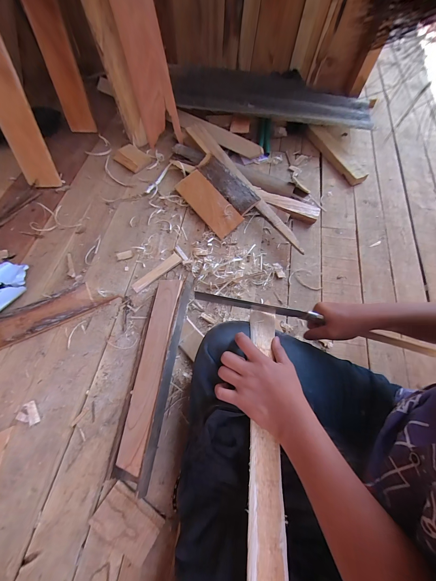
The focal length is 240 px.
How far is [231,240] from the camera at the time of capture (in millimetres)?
709

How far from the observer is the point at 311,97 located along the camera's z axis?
931mm

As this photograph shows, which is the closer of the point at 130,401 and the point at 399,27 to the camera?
the point at 130,401

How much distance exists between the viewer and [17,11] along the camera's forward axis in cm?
87.3

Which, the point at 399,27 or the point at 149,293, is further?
the point at 399,27

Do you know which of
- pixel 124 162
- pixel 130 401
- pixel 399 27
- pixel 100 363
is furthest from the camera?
pixel 399 27

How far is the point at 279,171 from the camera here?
0.850 meters

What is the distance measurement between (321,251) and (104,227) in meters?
0.657

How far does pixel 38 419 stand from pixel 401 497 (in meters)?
0.616

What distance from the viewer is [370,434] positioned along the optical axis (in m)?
0.349

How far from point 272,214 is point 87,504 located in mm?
793

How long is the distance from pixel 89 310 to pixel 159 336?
21.5cm

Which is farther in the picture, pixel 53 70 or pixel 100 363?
pixel 53 70

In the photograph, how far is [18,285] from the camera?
59.6cm

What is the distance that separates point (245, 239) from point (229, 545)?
63.7 cm

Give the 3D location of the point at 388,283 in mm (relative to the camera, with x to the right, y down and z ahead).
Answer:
(482, -18, 671)

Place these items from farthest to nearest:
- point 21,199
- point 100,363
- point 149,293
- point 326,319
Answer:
1. point 21,199
2. point 149,293
3. point 100,363
4. point 326,319

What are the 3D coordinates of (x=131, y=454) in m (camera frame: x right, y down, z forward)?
(-0.157, 0.298, 0.432)

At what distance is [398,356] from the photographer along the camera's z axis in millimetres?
588

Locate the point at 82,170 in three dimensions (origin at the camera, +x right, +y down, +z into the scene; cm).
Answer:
(-46.0, -40.8, 80.7)

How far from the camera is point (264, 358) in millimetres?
349

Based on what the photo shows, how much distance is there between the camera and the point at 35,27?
2.394 feet

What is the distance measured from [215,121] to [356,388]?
0.981 metres
